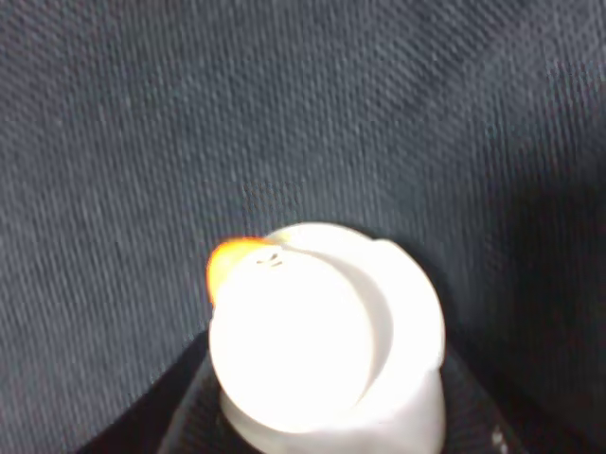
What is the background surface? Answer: It is a dark, woven-looking fabric surface.
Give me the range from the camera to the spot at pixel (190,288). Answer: 4.7in.
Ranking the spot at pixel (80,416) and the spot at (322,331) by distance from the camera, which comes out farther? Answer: The spot at pixel (80,416).
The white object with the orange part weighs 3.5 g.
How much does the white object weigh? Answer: 3.5 g
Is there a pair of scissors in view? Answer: No, there isn't.
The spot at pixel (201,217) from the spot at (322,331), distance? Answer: 1.6in.
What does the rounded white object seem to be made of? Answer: Smooth, glossy plastic
